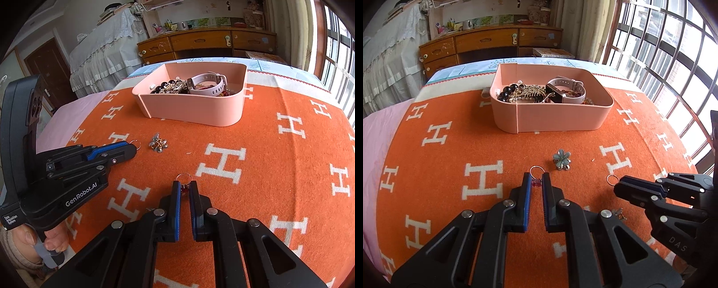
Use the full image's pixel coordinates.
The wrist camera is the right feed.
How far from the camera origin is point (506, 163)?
0.498ft

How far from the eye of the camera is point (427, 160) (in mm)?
140

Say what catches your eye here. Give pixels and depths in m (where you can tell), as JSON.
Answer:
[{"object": "pink box", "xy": [558, 117], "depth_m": 0.168}, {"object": "orange blanket", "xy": [452, 137], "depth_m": 0.167}, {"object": "pale watch", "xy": [566, 90]}, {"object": "red-stoned ring", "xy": [536, 175]}, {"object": "flower-shaped clip", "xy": [562, 160], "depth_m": 0.148}]

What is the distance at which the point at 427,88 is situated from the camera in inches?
9.91

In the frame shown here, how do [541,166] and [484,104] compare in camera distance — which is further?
[484,104]

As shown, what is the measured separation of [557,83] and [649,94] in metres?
0.66

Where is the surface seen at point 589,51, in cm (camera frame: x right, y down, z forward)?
(28.9, -48.5, 60.2)

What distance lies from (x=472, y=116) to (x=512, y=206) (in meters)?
0.17

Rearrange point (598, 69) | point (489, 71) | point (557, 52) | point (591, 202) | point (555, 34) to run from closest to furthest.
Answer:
point (591, 202) < point (489, 71) < point (598, 69) < point (557, 52) < point (555, 34)

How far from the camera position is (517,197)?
89 millimetres

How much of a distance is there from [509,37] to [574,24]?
488 millimetres

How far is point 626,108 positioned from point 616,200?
0.21 metres

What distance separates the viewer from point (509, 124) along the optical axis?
0.17 m

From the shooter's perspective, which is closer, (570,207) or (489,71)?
(570,207)

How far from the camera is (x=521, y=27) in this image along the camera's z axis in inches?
29.55

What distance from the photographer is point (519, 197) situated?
0.290 feet

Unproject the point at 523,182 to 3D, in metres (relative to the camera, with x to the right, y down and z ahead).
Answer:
(-0.011, 0.035, 0.105)

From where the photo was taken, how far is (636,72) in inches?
22.18
